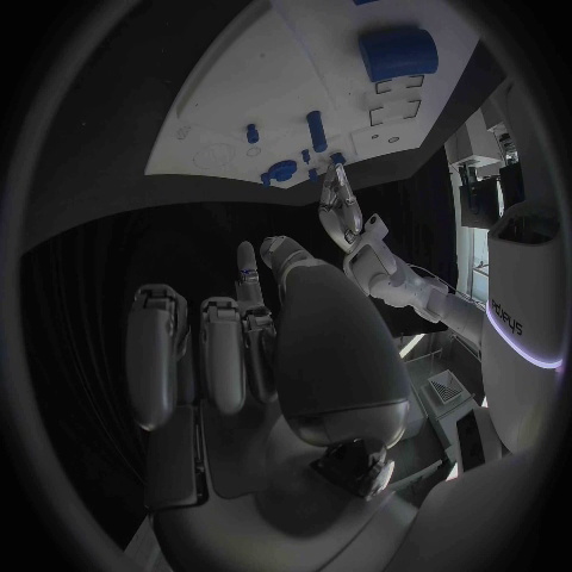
[INFO] depth at point (360, 159): 31.9 cm
[INFO] point (149, 203) depth value: 23.3 cm
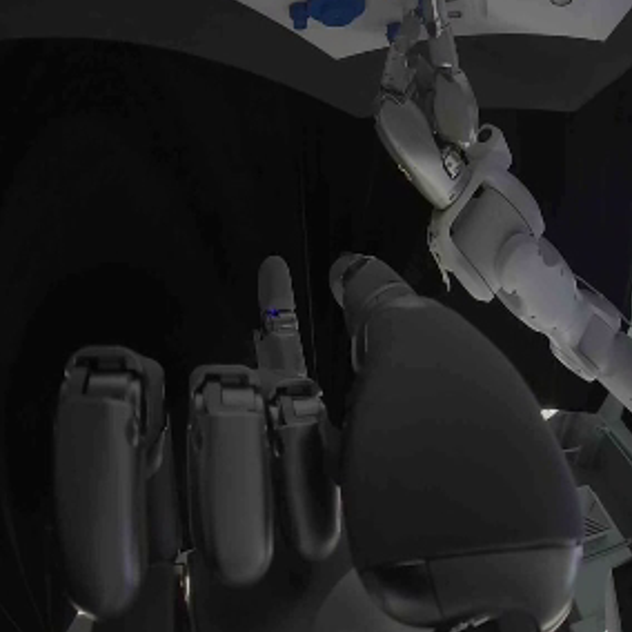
[INFO] depth at point (388, 5): 26.2 cm
[INFO] point (268, 32) depth value: 31.6 cm
